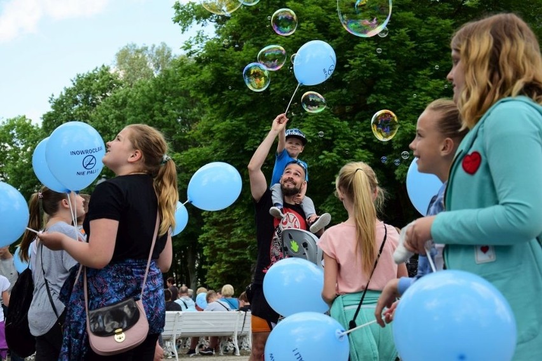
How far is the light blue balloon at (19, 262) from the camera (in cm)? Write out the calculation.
Edge pixels: (15, 249), (28, 267)
Real size ≈ 24.2 cm
Size in pixels = √((28 - 15)² + (267 - 249)²) = 22 px
Focal length ≈ 720 px
Distance from the camera = focal length × real size / size in pixels = 720 × 24.2 / 22 = 792.0 cm
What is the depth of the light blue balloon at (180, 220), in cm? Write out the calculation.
Edge pixels: (179, 201), (174, 235)
Real size ≈ 36.2 cm
Size in pixels = √((179 - 174)² + (235 - 201)²) = 34 px
Distance from the camera = focal length × real size / size in pixels = 720 × 36.2 / 34 = 766.6 cm
